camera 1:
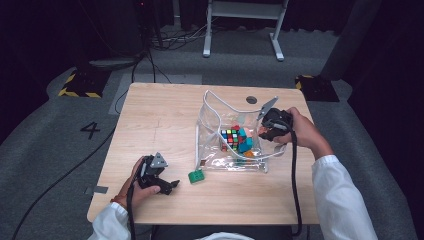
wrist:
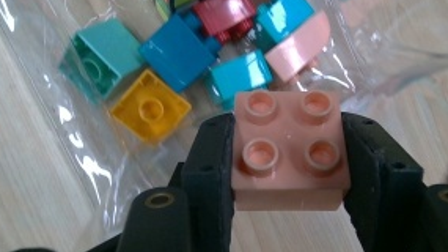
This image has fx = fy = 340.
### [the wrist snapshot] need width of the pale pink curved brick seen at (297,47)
Around 1.9cm.

